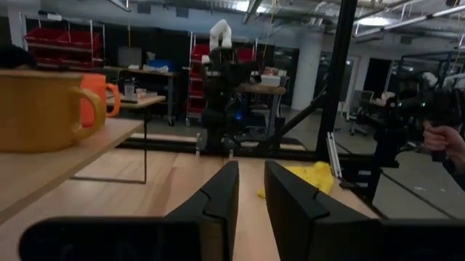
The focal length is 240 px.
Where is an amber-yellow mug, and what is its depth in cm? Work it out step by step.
Position in the image: (41, 94)
Edge pixels: (53, 72), (53, 150)
Apparent size = 150 - 72 = 78 px
True size ≈ 9.8 cm
Distance from the camera = focal length * true size / apparent size = 240 * 9.8 / 78 = 30.2 cm
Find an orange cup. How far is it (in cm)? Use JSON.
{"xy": [94, 80], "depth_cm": 42.9}
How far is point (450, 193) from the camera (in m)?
2.708
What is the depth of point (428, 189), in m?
2.767
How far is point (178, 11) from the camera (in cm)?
448.0
